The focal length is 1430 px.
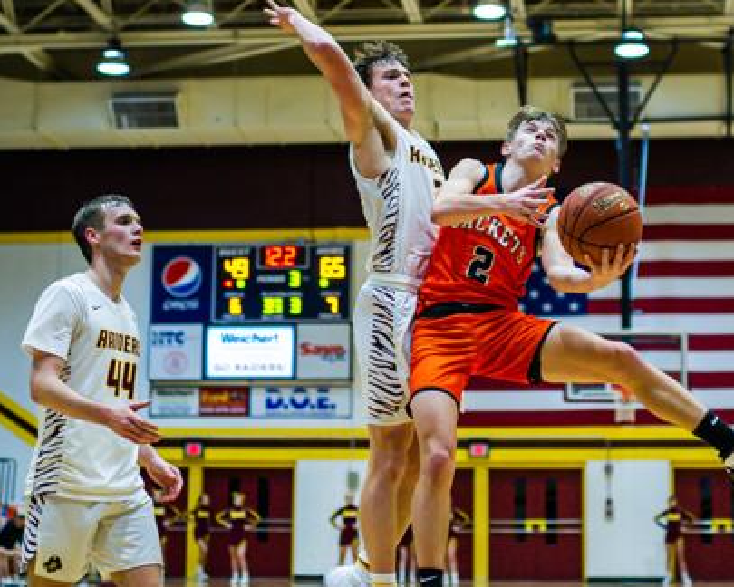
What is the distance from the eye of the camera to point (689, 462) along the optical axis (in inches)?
888

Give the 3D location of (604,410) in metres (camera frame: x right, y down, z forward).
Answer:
(3.83, 1.89, 23.01)

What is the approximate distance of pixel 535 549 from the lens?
23.1 metres

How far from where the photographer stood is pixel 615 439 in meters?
22.8

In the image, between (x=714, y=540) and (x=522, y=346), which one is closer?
(x=522, y=346)

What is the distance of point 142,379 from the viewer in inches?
943

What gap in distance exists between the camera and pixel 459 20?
886 inches

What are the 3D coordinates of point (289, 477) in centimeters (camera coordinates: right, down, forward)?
(-128, 303, 2381)

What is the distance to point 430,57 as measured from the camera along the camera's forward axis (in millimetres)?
23300

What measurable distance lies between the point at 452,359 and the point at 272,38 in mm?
16262

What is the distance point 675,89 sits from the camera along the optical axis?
21.8 meters

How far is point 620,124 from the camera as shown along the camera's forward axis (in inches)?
802

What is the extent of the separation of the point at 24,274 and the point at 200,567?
581 cm

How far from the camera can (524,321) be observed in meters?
5.97

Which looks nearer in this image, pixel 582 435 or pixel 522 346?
pixel 522 346

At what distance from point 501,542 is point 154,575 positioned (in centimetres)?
1753

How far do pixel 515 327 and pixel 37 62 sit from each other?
18997 millimetres

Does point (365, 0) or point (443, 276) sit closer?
point (443, 276)

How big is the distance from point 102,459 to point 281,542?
17744mm

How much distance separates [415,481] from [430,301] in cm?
85

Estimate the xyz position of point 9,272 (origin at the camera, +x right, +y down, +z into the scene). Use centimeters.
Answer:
(-605, -36, 2459)
